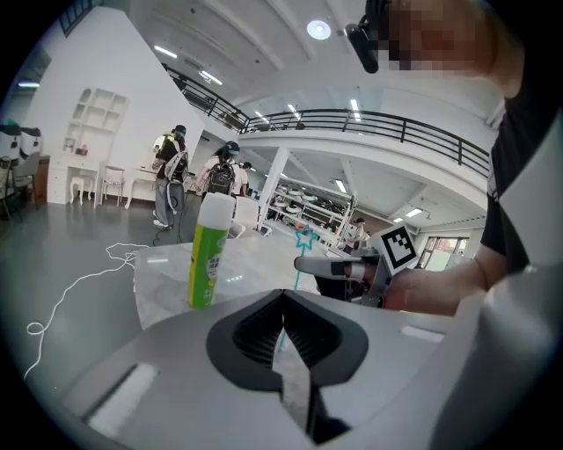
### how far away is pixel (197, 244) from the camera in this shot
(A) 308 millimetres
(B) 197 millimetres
(B)

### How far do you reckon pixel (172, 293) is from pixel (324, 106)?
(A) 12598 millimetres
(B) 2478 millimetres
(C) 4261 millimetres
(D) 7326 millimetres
(D)

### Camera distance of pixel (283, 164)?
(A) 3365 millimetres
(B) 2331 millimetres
(A)

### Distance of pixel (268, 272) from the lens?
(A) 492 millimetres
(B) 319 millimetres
(A)

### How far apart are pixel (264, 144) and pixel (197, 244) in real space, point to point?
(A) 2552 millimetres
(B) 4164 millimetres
(B)

